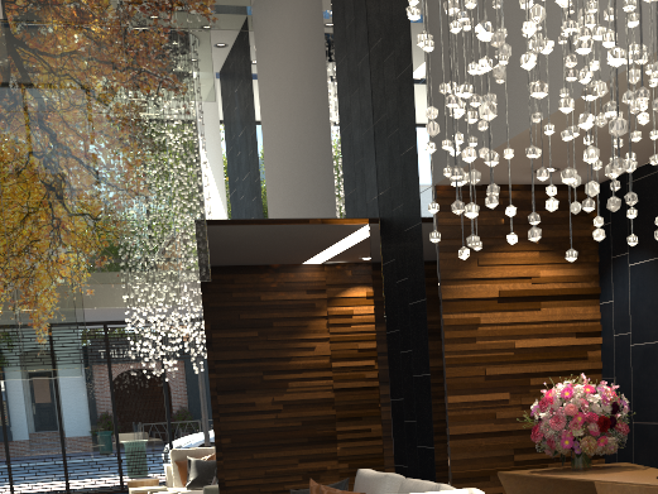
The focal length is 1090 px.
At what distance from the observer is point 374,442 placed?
12276 mm

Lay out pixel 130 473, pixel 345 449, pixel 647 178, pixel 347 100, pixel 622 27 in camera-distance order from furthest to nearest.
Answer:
pixel 345 449 > pixel 347 100 > pixel 130 473 > pixel 647 178 > pixel 622 27

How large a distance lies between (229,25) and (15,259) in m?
2.22

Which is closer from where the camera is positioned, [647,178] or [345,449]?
[647,178]

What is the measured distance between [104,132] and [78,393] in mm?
1992

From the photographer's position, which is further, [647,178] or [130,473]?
[130,473]

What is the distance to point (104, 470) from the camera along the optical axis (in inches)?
343

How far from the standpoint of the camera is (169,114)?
8.32m

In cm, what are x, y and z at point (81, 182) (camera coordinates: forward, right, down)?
(811, -169, -40)

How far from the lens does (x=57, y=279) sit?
26.1 ft

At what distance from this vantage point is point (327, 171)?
951cm

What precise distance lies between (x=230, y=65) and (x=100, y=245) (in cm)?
210

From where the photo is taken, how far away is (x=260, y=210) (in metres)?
9.33

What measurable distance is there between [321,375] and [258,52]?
13.0 ft

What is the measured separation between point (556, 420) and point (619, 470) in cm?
55

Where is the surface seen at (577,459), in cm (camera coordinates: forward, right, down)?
(731, 169, 138)

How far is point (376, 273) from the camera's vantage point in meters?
9.68

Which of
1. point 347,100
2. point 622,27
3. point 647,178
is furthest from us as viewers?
point 347,100

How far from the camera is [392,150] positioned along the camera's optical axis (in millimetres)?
9192

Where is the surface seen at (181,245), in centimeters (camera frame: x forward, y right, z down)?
(821, -105, 1)

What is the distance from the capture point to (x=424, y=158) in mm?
8433

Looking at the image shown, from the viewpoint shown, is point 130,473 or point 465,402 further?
point 130,473

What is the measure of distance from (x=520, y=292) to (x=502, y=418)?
0.94m
